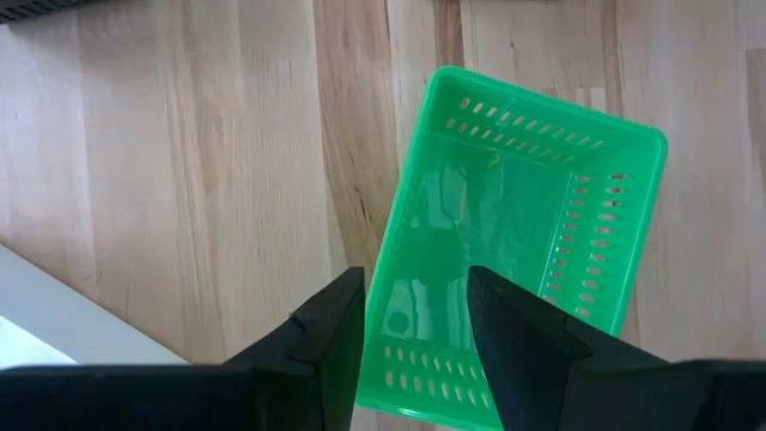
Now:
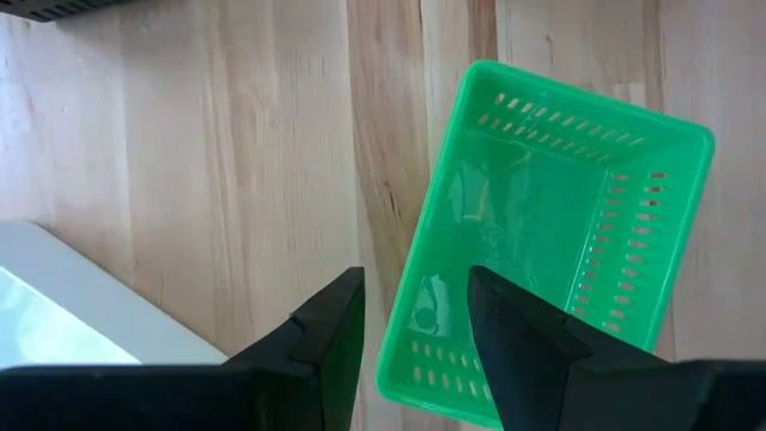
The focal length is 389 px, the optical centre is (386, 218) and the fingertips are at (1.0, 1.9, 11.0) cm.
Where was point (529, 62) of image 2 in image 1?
[495, 67]
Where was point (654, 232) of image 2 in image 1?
[615, 232]
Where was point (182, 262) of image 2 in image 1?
[148, 272]
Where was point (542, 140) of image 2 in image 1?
[508, 144]
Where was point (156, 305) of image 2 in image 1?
[120, 317]
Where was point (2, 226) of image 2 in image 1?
out of view
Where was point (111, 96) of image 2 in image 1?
[70, 102]
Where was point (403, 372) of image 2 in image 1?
[375, 377]
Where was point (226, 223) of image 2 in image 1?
[193, 230]
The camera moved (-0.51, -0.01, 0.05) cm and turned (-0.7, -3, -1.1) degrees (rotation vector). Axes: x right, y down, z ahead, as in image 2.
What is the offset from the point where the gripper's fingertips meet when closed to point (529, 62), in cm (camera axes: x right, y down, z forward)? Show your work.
Match in image 1: (495, 67)
Lens distortion: small
Without the rotation = (495, 67) rotated by (0.7, 3, 1.1) degrees = (521, 61)
Parallax in x = 521 - 529 = -8 px, too small to triangulate
Estimated depth: about 22.7 cm
Right of the camera: about 8.5 cm
Down from the camera: about -9.2 cm
From the fingertips = (right, down, depth) - fingertips = (8.5, -9.2, 22.7) - (1.0, 1.9, 11.0) = (7.5, -11.1, 11.7) cm
Would closing now pinch that exact spot? no
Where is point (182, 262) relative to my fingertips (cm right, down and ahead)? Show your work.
Match in image 1: (148, 272)
Lens distortion: small
Without the rotation = (148, 272) rotated by (0.7, 3, 1.1) degrees = (175, 261)
Parallax in x = 175 - 182 = -7 px, too small to triangulate
Estimated depth: about 22.7 cm
Right of the camera = (x - centre x) * depth / focal length = (182 - 386) * 22.7 / 389 = -11.9 cm
Down from the camera = (y - centre y) * depth / focal length = (262 - 218) * 22.7 / 389 = 2.6 cm
From the fingertips = (right, down, depth) - fingertips = (-11.9, 2.6, 22.7) - (1.0, 1.9, 11.0) = (-12.9, 0.7, 11.7) cm
Would closing now pinch that exact spot? no
